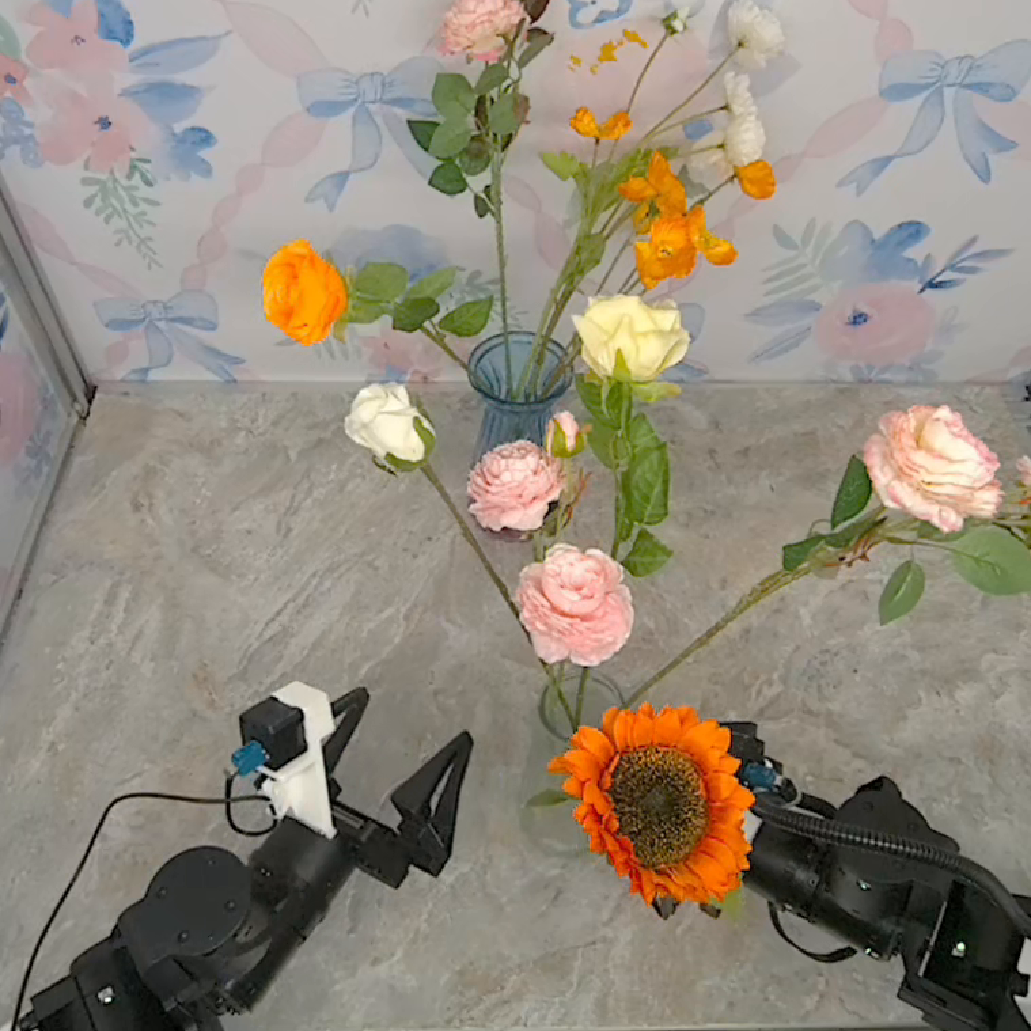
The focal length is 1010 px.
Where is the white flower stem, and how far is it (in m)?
(720, 113), 0.885 m
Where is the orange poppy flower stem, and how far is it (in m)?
(673, 235), 0.834 m
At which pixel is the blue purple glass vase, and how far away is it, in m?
(516, 376), 0.992 m
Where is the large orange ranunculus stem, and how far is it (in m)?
(307, 294), 0.719 m
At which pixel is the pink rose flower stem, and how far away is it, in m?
(472, 110), 0.880 m
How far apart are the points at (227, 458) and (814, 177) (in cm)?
71.2
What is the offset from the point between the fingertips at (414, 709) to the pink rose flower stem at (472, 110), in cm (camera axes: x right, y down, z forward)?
3.3, -48.1, 18.1
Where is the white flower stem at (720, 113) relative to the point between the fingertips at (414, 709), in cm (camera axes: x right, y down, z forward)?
25.0, -48.1, 18.6
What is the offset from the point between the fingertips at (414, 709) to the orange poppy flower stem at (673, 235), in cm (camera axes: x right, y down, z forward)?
20.0, -36.1, 13.5
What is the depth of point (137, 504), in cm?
112.3
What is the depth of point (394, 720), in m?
0.966
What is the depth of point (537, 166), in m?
0.873
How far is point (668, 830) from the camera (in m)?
0.502
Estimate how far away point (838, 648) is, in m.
1.011
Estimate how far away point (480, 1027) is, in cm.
80.1
